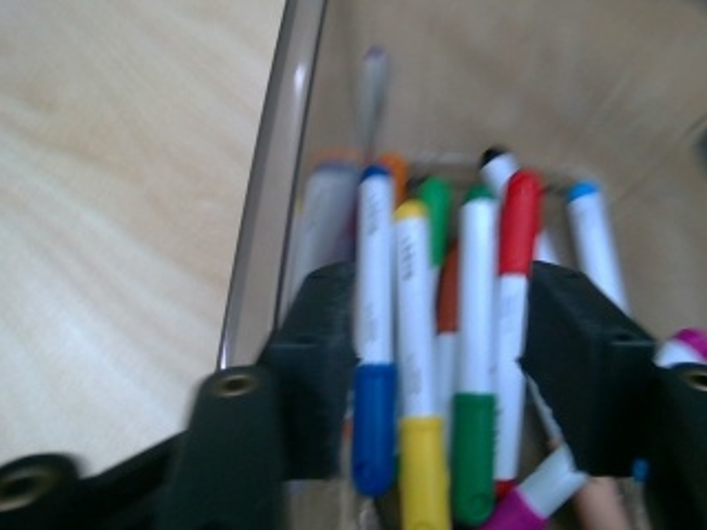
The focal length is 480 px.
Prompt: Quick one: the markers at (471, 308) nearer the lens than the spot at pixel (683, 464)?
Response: Nope.

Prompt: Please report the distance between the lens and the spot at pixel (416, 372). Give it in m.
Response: Around 0.184 m.

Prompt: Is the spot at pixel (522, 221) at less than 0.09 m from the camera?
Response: Nope.

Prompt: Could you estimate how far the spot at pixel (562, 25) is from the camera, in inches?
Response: Around 11.3 in.

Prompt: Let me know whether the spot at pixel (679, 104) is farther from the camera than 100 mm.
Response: Yep.

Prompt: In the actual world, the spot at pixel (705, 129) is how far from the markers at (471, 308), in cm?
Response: Around 19.3 cm.

